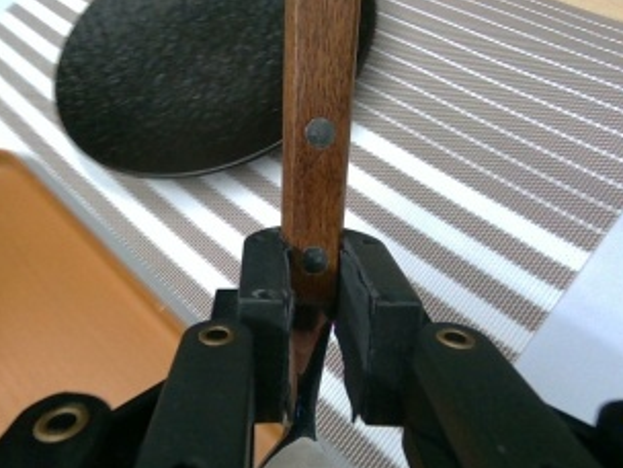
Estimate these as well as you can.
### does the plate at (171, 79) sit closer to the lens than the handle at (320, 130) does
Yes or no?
No.

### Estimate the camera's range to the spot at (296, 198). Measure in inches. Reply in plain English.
The distance between the lens and the spot at (296, 198) is 3.2 in.

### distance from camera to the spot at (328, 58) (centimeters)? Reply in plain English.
From where the picture was taken, the spot at (328, 58) is about 7.6 cm away.

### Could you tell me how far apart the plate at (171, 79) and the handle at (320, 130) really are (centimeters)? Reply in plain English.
The segment joining the plate at (171, 79) and the handle at (320, 130) has a length of 23.5 cm.

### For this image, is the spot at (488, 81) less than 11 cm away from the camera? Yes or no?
No.

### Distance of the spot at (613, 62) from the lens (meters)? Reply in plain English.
The spot at (613, 62) is at a depth of 0.251 m.

